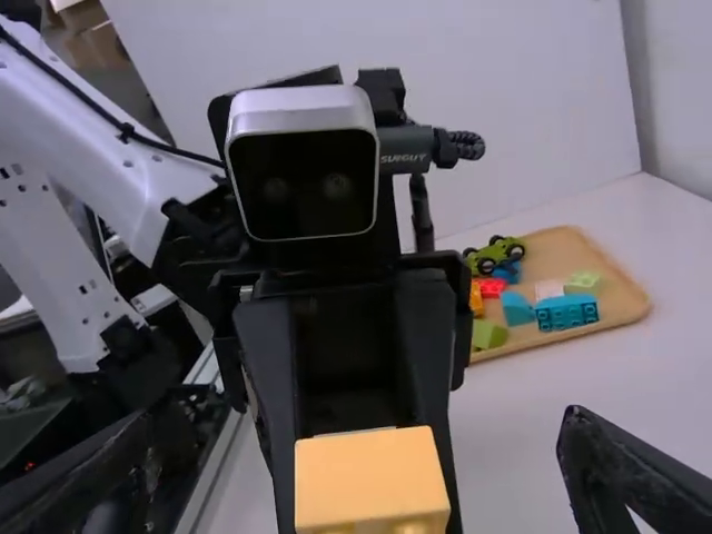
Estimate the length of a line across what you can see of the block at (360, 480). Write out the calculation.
Physical span ≈ 3.0 cm
Edges: (295, 480), (444, 480)
Span in pixels = 444 - 295 = 149 px
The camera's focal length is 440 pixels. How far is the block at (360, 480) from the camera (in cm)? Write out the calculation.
Distance = focal length × physical span / span in pixels = 440 × 3.0 / 149 = 8.9 cm
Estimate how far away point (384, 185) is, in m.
0.153
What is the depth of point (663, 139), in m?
0.717
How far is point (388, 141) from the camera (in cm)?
13.5
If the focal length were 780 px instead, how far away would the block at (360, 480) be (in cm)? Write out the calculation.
Distance = focal length × physical span / span in pixels = 780 × 3.0 / 149 = 15.7 cm
